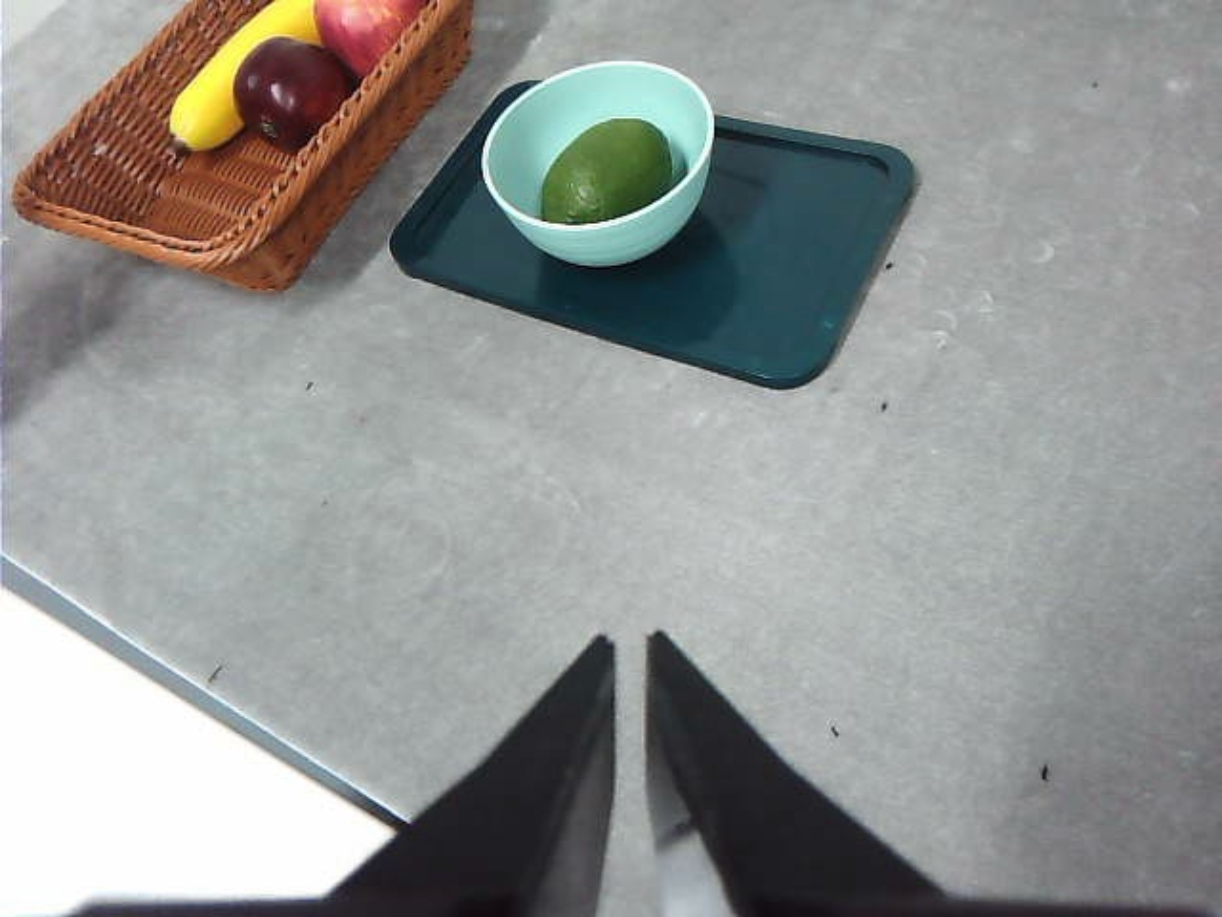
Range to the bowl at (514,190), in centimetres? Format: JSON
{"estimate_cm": 45.1}

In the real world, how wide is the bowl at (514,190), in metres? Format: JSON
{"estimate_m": 0.114}

